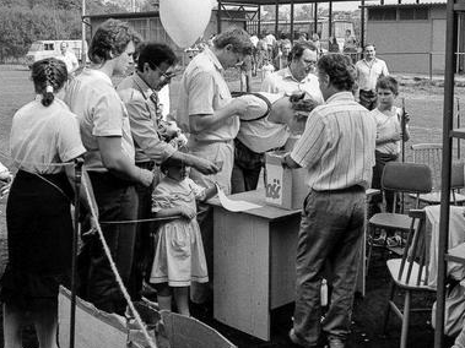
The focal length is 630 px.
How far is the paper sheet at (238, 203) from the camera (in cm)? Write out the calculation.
Endpoints: (217, 188), (261, 207)
Real size: about 29.2 cm
Size in the image = sqrt((261 - 217)^2 + (207 - 188)^2) = 48 px
Distance from the camera = focal length * real size / size in the image = 630 * 29.2 / 48 = 383.2 cm
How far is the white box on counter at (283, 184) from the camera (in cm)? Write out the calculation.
Endpoints: (285, 152), (285, 209)
Real size: about 35.6 cm
Size in the image = 209 - 152 = 57 px
Distance from the camera = focal length * real size / size in the image = 630 * 35.6 / 57 = 393.5 cm
